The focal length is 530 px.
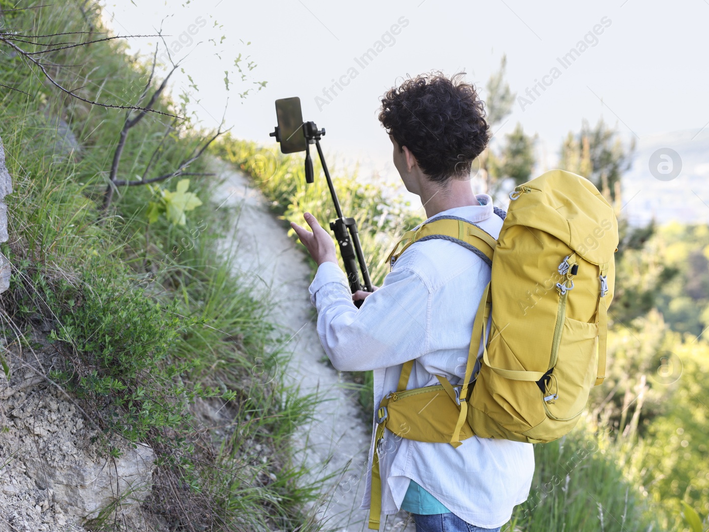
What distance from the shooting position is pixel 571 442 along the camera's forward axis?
422 centimetres

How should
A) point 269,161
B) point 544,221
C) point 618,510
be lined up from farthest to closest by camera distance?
point 269,161 → point 618,510 → point 544,221

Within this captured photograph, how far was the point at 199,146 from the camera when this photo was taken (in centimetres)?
502

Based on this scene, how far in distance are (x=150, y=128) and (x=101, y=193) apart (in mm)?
1397

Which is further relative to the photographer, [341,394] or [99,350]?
[341,394]

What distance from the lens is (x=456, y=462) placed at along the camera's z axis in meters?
1.67

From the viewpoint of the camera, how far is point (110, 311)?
7.51ft

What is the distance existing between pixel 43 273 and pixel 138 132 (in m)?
2.49

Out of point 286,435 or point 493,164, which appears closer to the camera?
point 286,435

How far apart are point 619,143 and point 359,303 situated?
1416cm

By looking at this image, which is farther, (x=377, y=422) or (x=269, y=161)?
(x=269, y=161)

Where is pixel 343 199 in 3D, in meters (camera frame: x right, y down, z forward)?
(-0.11, -0.70, 5.53)

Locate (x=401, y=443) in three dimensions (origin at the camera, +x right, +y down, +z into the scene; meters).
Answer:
(0.16, 0.59, 1.75)

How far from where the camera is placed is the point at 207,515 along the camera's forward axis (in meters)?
2.36

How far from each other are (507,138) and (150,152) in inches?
501

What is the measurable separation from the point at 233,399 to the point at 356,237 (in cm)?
169

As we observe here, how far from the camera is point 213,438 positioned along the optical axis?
9.47 ft

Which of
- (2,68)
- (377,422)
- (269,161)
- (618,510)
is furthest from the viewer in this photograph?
(269,161)

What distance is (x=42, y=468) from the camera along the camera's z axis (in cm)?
205

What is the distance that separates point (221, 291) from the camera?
3.74 m

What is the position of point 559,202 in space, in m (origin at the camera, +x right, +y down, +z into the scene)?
(0.62, -0.19, 1.58)

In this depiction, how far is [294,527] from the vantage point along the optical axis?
2.82 meters

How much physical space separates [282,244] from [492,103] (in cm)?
720
